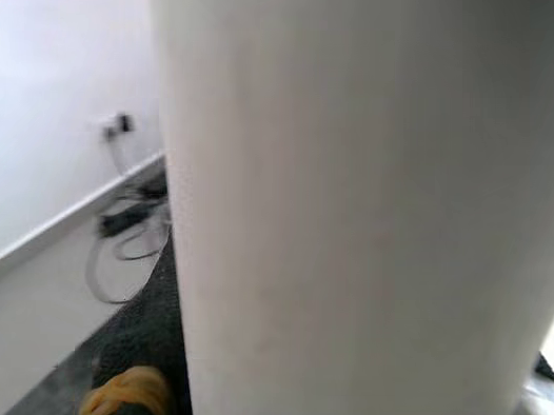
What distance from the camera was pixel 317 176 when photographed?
40mm

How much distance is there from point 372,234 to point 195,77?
2.3 cm

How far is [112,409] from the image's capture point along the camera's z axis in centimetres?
6.6

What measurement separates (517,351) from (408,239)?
0.020 meters

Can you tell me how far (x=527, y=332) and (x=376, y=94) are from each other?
3.1cm

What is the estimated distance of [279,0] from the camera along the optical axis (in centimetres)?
3.8

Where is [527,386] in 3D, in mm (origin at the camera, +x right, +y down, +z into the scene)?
(32, 23, 55)

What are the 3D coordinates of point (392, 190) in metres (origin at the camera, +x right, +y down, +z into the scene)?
(0.011, -0.002, 0.040)

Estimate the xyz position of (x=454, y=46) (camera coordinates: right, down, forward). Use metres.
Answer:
(0.015, -0.014, 0.037)

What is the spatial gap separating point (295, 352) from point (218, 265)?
13mm

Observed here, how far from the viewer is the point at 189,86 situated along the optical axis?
0.044 m

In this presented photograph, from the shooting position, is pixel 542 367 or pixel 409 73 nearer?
pixel 409 73

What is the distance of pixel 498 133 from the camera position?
3.9 centimetres

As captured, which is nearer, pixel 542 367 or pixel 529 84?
pixel 529 84

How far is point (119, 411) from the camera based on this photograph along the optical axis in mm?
66

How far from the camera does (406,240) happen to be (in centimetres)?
4.1

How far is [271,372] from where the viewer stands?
48mm

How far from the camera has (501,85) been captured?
3.8 centimetres

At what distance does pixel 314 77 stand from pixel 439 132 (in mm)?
12
